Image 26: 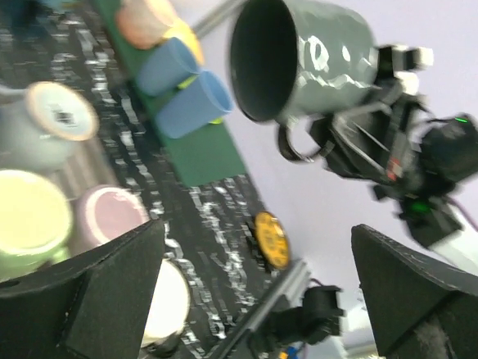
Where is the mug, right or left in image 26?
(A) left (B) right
A
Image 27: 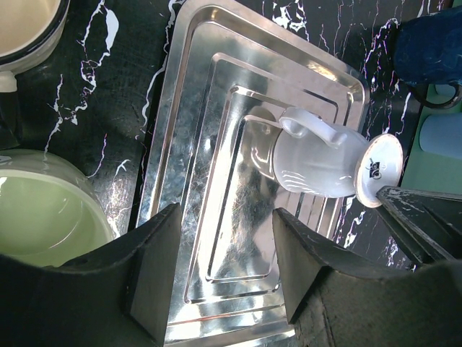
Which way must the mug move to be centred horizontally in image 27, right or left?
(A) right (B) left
B
